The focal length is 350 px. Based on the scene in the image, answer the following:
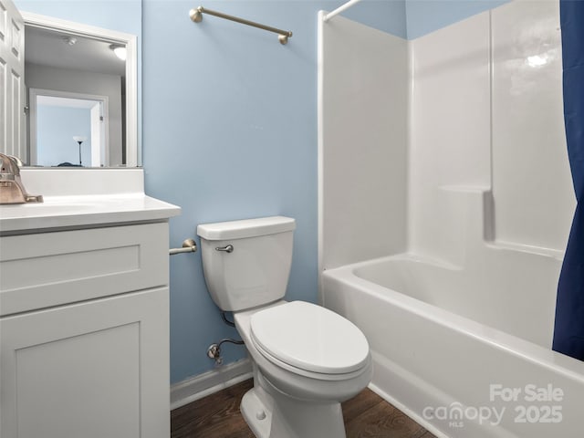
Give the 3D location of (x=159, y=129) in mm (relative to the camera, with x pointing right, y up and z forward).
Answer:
(-517, 350, 1353)

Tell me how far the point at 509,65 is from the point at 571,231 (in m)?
1.04

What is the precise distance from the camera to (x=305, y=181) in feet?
5.85

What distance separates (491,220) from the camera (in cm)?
179

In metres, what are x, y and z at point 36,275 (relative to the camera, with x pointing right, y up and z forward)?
(-0.56, -0.12, 0.77)

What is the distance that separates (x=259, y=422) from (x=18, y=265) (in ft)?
3.31

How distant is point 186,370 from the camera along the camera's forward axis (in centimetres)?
149

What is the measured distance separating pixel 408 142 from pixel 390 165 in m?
0.22

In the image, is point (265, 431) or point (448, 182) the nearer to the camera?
point (265, 431)

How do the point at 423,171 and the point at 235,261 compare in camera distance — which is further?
the point at 423,171

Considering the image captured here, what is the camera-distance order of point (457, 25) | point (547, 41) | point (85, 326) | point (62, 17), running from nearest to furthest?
point (85, 326) < point (62, 17) < point (547, 41) < point (457, 25)

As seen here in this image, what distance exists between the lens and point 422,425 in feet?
4.42

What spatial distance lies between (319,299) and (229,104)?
108 centimetres

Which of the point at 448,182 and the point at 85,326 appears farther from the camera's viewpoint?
the point at 448,182

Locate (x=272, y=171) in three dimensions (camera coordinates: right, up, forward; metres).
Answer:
(-0.09, 0.23, 1.67)

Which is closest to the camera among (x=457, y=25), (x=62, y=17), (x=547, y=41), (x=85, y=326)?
(x=85, y=326)

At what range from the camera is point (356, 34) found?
6.11 ft

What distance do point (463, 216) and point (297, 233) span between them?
887 millimetres

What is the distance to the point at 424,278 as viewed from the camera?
1.97m

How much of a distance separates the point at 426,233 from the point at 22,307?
1.92m

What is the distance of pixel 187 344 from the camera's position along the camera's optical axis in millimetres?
1486

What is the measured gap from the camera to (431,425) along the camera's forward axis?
1323 mm

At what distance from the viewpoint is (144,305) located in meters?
0.90
